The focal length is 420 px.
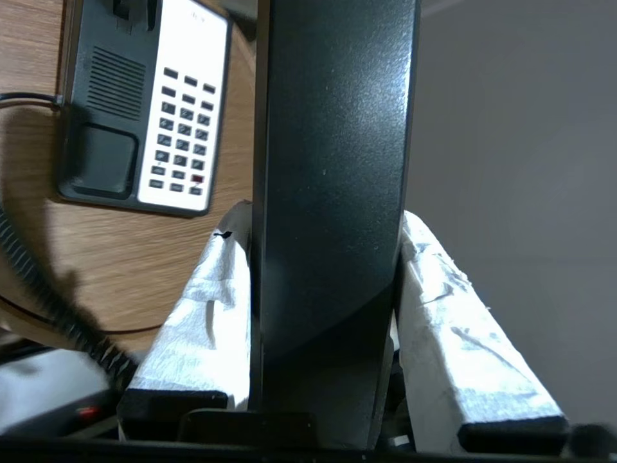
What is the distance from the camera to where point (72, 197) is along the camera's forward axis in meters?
0.35

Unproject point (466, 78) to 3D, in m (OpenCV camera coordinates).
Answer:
(0.308, -0.298, 0.828)

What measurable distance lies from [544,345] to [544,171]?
1.058 feet

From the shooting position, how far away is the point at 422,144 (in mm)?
900

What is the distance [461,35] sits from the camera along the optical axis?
32.52 inches

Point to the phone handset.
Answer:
(331, 161)

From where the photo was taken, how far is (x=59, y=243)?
1.175ft

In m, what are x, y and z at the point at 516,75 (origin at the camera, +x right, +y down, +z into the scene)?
(0.376, -0.282, 0.774)

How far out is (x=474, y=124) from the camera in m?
0.83

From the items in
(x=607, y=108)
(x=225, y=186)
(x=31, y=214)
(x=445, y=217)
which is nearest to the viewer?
(x=31, y=214)

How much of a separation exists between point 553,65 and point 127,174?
0.73 metres

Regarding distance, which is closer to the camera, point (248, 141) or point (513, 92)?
point (248, 141)

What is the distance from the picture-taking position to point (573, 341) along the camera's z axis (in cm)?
76.8

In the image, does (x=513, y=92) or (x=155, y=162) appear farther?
(x=513, y=92)

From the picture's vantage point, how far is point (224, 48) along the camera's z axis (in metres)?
0.45

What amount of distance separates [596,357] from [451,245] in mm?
312

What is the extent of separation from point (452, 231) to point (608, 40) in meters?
0.40

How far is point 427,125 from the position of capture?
2.918ft
